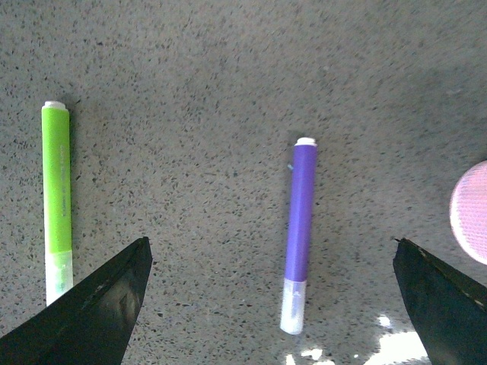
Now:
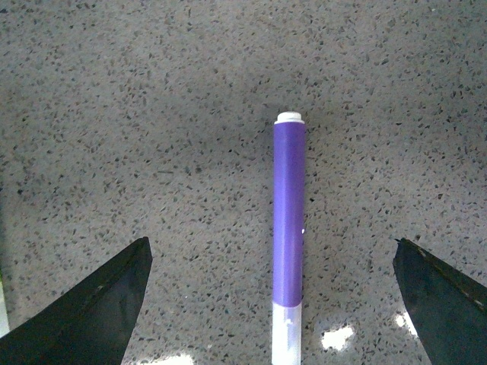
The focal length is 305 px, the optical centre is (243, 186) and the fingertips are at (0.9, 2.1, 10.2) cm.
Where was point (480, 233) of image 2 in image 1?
[437, 237]
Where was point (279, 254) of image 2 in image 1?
[292, 242]
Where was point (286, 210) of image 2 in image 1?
[300, 210]
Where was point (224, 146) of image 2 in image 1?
[256, 158]
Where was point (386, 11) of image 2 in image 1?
[377, 73]
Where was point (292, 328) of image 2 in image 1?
[299, 299]
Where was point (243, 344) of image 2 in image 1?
[258, 313]
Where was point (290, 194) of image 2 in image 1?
[303, 198]
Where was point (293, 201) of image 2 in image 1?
[306, 204]
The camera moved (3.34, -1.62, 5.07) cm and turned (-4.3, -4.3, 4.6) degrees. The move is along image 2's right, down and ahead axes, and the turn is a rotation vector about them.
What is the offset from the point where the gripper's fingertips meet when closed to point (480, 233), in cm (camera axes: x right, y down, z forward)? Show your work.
Match in image 1: (437, 237)
Lens distortion: small
Without the rotation = (437, 237) rotated by (4.3, 4.3, -4.6) degrees = (472, 199)
Parallax in y = 199 − 233 = -34 px
Pixels from centre = 199 − 186 = 13 px
Depth = (focal length × move down − pixels from centre × move ahead) ÷ parallax = (305 × (-1.62) − 13 × 5.07) ÷ (-34) = (-494.1 − 65.91) ÷ (-34) = -560.01 ÷ (-34) = 16.5 cm
Right of the camera ≈ 13.0 cm
Down from the camera ≈ 2.5 cm
From the fingertips = (right, down, depth) − fingertips = (13.0, 2.5, 16.5) − (0.9, 2.1, 10.2) = (12.1, 0.4, 6.3) cm
Between the fingers? no
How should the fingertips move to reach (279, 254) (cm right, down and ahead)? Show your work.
Match in image 1: (292, 242)
Lens distortion: small
Without the rotation = (292, 242) rotated by (4.3, 4.3, -4.6) degrees = (319, 214)
Parallax in x = 319 − 279 = 40 px
Pixels from centre = 319 − 243 = 76 px
Depth = (focal length × move right − pixels from centre × move ahead) ÷ parallax = (305 × 3.34 − 76 × 5.07) ÷ 40 = (1018.7 − 385.32) ÷ 40 = 633.38 ÷ 40 = 15.8 cm
Right of the camera = (x − centre x) × depth ÷ focal length = (279 − 243) × 15.8 ÷ 305 = 1.9 cm
Down from the camera = (y − centre y) × depth ÷ focal length = (254 − 186) × 15.8 ÷ 305 = 3.5 cm
From the fingertips = (right, down, depth) − fingertips = (1.9, 3.5, 15.8) − (0.9, 2.1, 10.2) = (1.0, 1.4, 5.6) cm
Between the fingers? no
